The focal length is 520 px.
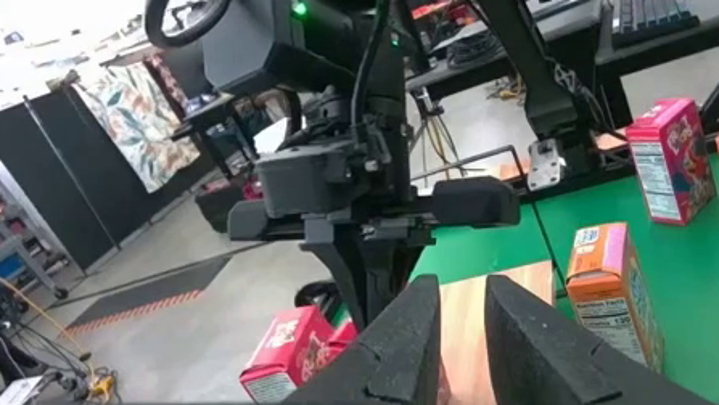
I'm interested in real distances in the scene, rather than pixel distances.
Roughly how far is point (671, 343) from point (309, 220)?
1.080ft

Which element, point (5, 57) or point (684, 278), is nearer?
point (684, 278)

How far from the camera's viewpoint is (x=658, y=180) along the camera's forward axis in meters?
0.54

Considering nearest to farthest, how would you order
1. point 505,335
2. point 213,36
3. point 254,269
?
1. point 505,335
2. point 213,36
3. point 254,269

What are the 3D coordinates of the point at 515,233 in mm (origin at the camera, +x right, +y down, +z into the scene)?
(216, 43, 700)

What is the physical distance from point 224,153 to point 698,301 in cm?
511.1

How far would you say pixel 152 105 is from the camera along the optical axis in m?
5.91

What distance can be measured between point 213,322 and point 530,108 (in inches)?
112.04

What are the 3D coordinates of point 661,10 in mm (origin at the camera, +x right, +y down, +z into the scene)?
(634, -404, 1027)

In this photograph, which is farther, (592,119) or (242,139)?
(242,139)

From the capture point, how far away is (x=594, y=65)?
102.7cm

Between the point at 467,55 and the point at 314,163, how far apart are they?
3.395 feet

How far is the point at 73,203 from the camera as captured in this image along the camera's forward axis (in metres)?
5.44

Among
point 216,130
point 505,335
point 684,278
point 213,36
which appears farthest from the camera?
point 216,130

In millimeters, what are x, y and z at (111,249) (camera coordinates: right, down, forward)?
(-2551, 496, 5693)

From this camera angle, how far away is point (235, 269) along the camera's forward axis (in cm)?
378.5

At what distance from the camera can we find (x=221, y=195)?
180.53 inches

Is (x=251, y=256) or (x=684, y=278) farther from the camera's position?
(x=251, y=256)

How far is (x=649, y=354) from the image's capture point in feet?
1.22

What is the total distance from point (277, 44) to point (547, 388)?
228 mm

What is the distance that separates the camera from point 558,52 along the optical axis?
3.451 feet

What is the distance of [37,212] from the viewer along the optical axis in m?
5.23

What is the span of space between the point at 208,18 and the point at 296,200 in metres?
0.10
